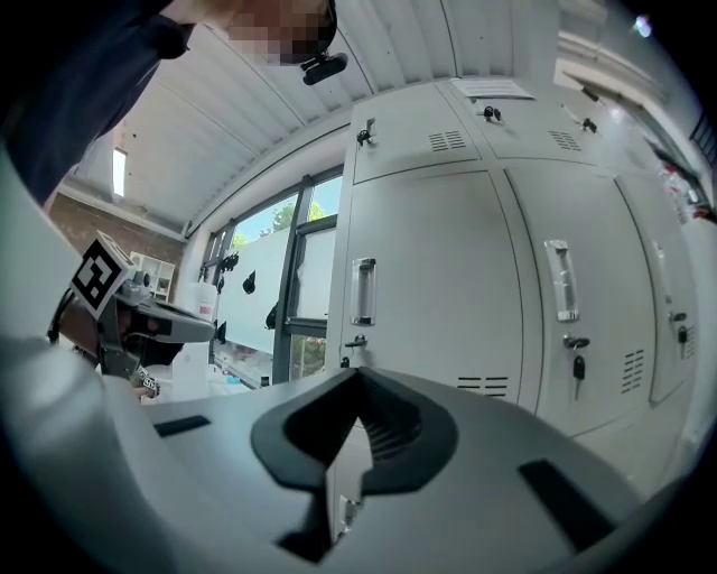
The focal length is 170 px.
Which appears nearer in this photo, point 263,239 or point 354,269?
point 354,269

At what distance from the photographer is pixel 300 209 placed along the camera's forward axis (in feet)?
4.828

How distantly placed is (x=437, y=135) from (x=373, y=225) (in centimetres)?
25.7

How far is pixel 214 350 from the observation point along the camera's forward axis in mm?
1866

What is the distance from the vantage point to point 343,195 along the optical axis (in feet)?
1.101

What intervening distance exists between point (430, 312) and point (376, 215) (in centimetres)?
18.5

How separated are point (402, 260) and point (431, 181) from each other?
15.7 cm

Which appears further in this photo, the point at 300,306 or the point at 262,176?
the point at 262,176

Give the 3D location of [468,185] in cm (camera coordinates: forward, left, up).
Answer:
(22.4, -18.1, 16.0)

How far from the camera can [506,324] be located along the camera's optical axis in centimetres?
16.9

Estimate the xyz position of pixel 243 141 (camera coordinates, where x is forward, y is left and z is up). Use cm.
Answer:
(132.8, 126.4, 157.4)

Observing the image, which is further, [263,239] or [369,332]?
[263,239]

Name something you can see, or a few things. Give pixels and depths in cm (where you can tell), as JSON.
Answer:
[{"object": "hanging key", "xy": [577, 367]}, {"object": "doors", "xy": [426, 293], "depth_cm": 22.3}]

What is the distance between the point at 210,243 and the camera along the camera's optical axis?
2653mm

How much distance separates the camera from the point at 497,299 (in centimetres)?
18.0

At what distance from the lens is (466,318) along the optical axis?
193 millimetres

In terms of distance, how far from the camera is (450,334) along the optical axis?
19.8 centimetres

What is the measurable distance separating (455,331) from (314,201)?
1728mm
